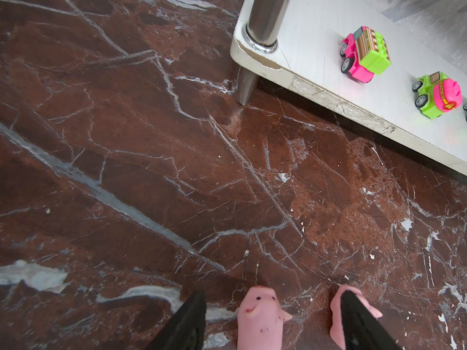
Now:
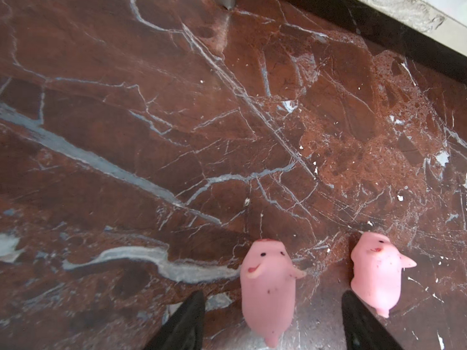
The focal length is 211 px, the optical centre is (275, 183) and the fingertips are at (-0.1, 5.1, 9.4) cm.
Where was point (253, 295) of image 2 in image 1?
[248, 333]
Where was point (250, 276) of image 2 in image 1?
[248, 316]
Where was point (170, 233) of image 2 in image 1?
[184, 276]
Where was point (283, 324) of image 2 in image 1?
out of view
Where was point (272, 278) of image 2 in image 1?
[264, 319]
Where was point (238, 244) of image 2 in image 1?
[237, 289]
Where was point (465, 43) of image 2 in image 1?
[412, 143]
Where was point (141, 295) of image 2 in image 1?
[154, 329]
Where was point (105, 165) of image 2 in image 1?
[141, 218]
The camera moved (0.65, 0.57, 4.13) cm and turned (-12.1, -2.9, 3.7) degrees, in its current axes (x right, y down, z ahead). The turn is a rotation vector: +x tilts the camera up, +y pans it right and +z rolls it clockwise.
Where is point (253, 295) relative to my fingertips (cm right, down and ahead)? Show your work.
Same point in image 1: (248, 333)
Lens distortion: small, but non-square pixels can throw off triangulation
Depth by eye ≈ 11.1 cm
Right of the camera ≈ -1.2 cm
Down from the camera ≈ 5.5 cm
Offset = (right, down, depth) - fingertips = (-1.2, 5.5, 11.1) - (-0.1, 5.1, 9.4) = (-1.1, 0.4, 1.7) cm
If I closed now, would that point be between the fingertips? maybe
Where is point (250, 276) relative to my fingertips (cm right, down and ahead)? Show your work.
Same point in image 1: (248, 316)
Lens distortion: small
Without the rotation = (248, 316) rotated by (12.1, 2.9, -3.7) degrees = (267, 261)
Parallax in x = 267 - 250 = 17 px
Pixels from centre = 267 - 275 = -8 px
Depth = (focal length × move right - pixels from centre × move ahead) / parallax = (211 × 0.65 - (-8) × 4.13) / 17 = (137.15 - (-33.04)) / 17 = 170.19 / 17 = 10.0 cm
Right of the camera ≈ -1.2 cm
Down from the camera ≈ 4.1 cm
Offset = (right, down, depth) - fingertips = (-1.2, 4.1, 10.0) - (-0.1, 5.1, 9.4) = (-1.1, -1.0, 0.6) cm
If I closed now, would that point be between the fingertips? maybe
